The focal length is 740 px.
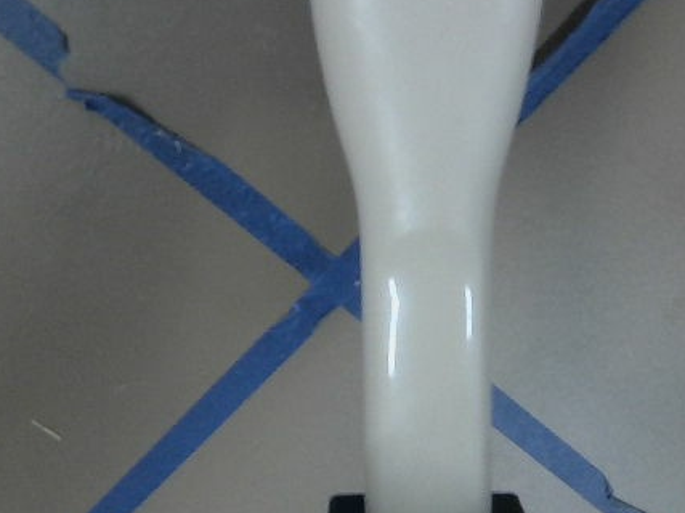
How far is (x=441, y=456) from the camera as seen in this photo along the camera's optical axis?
12.4 cm

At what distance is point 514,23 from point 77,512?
0.189 meters

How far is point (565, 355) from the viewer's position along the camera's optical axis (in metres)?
0.201

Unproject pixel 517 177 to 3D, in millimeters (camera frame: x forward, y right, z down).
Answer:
(180, 43, -19)

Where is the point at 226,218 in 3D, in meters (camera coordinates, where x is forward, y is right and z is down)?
(0.187, -0.029, -0.009)

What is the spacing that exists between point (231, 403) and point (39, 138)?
3.36 inches

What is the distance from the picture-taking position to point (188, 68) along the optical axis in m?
0.172

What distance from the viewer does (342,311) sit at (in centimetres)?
19.7

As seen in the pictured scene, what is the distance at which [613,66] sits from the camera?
0.167 metres

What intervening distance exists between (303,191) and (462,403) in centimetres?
7.9

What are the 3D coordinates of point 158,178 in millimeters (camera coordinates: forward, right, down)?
(183, -45, -19)

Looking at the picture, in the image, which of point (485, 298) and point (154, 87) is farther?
point (154, 87)

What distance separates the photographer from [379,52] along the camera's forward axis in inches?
4.49

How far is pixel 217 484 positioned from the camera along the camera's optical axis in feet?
0.721

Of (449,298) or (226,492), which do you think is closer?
(449,298)

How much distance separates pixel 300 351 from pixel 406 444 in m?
0.081

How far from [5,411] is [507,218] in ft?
0.483

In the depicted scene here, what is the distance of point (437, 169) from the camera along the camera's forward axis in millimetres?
117

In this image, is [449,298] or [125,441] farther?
[125,441]

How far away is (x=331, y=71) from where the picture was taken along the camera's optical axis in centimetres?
12.1

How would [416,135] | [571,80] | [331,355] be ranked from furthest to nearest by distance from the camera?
[331,355] > [571,80] > [416,135]

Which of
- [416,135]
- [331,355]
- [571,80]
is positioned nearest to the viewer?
[416,135]
